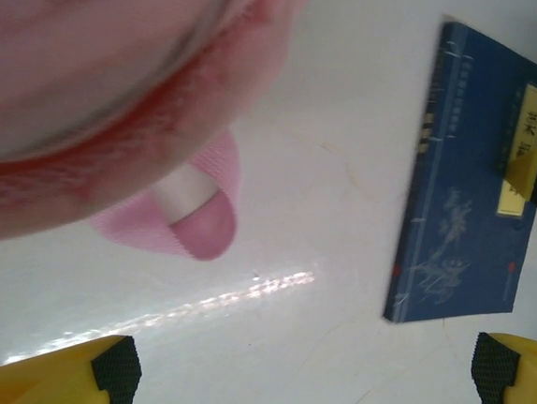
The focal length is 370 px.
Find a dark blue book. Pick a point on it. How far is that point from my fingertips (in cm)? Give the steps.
Where the fingertips would meet: pixel (306, 353), depth: about 9.4 cm
Dark blue book: pixel (491, 106), depth: about 24.0 cm
Forward = object depth - fingertip depth = 24.0 - 9.4 = 14.6 cm
Right of the fingertips: about 12.4 cm
Down from the fingertips: about -10.7 cm
Distance = sqrt(forward^2 + right^2 + down^2) = sqrt(14.6^2 + 12.4^2 + (-10.7)^2) = 21.9 cm
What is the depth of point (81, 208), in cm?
8.9
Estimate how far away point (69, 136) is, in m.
0.086
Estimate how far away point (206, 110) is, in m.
0.092
